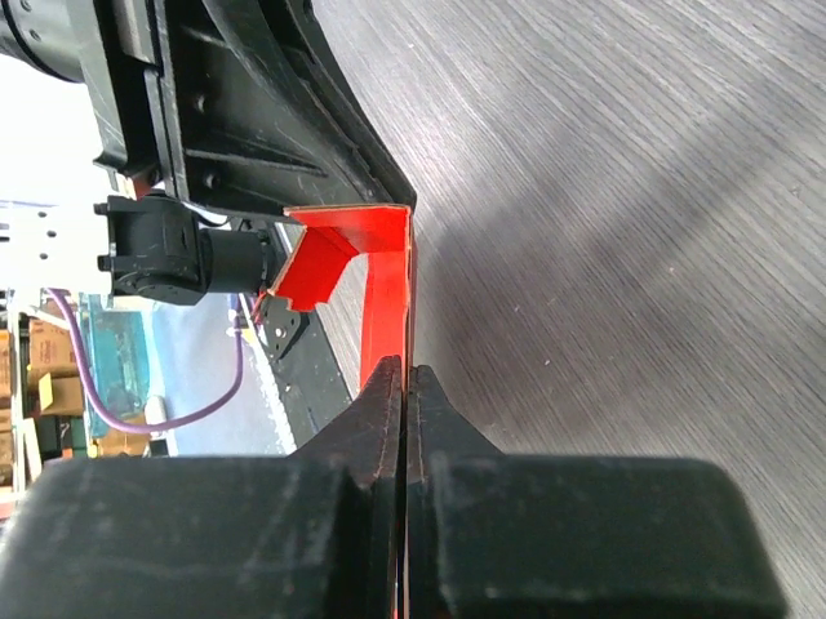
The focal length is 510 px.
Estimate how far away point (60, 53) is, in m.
0.162
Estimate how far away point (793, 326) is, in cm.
18.4
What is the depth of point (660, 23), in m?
0.220
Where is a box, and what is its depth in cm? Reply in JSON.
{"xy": [61, 393], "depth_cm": 344.2}
